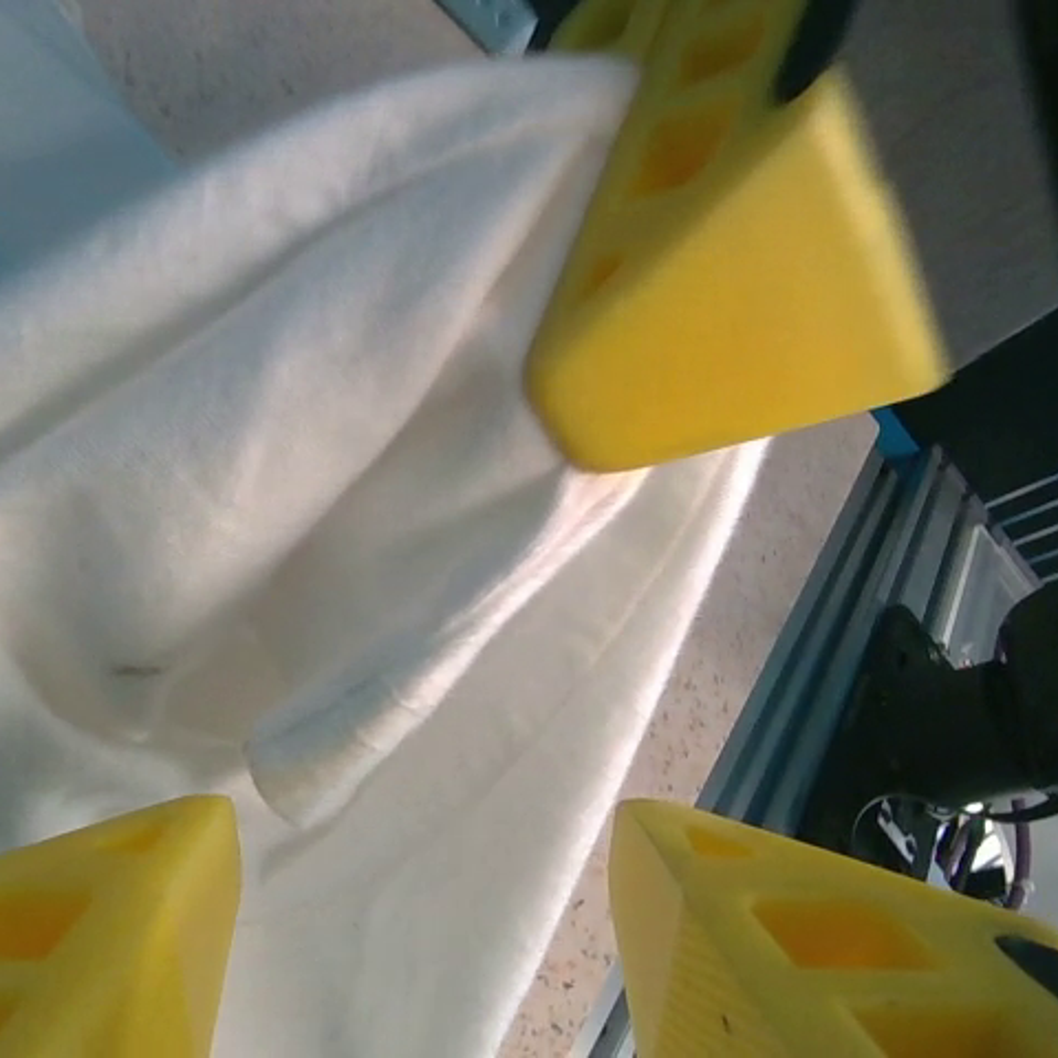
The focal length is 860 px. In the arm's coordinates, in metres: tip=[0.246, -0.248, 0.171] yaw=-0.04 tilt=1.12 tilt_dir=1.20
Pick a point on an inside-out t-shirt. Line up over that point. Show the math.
Inside-out t-shirt: pixel (256, 505)
Spot straight below the gripper: (65, 948)
Error right in the image ≈ -0.023 m, after correcting for the viewing angle (in raw pixels, the point is right of the landing spot)
Error up in the image ≈ 0.036 m
Image right, in the arm's axes = (cos(yaw), sin(yaw)) = (cos(-0.04), sin(-0.04)) = (0.999, -0.040)
Image up, in the arm's axes = (-sin(yaw), cos(yaw)) = (0.040, 0.999)
Move = error right · image right + error up · image up = -0.023 · (0.999, -0.040) + 0.036 · (0.040, 0.999) = (-0.022, 0.037) m
Target = tip + move = (0.246, -0.248) + (-0.022, 0.037) = (0.224, -0.211) m
Distance to move = √((-0.022)² + 0.037²) = 0.043 m
Lined up to begin with (within 0.02 m)? 0.043 ≥ 0.02, so no
